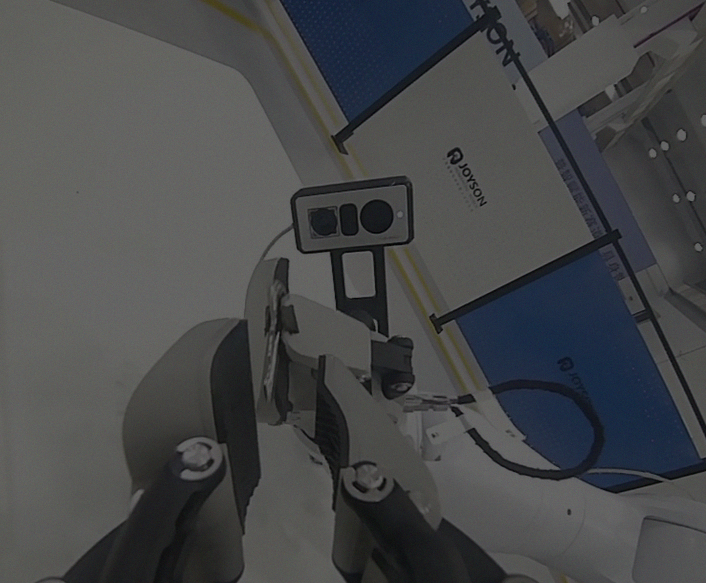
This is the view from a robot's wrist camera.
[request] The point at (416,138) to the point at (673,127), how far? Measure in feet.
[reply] From the point at (416,138) to the point at (673,127) it is 16.8 feet.
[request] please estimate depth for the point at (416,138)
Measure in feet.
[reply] The photo places the point at (416,138) at a depth of 9.6 feet.
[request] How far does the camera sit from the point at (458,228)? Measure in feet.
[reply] The camera sees the point at (458,228) at a depth of 9.6 feet.
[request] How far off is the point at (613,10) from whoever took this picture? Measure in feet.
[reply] The range from the camera to the point at (613,10) is 19.5 feet.
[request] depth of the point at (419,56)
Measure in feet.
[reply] The distance from the camera to the point at (419,56) comes out to 9.3 feet.
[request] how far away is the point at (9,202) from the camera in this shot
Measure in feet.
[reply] The depth of the point at (9,202) is 0.9 feet.
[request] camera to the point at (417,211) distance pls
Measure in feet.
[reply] The distance from the camera to the point at (417,211) is 9.9 feet.
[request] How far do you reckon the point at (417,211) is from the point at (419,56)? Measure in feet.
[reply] As the crow flies, the point at (417,211) to the point at (419,56) is 2.8 feet.
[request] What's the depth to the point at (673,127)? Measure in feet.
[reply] From the viewpoint of this photo, the point at (673,127) is 20.8 feet away.
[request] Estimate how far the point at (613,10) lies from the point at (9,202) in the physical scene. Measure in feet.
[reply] A straight line from the point at (9,202) to the point at (613,10) would be 23.8 feet long.
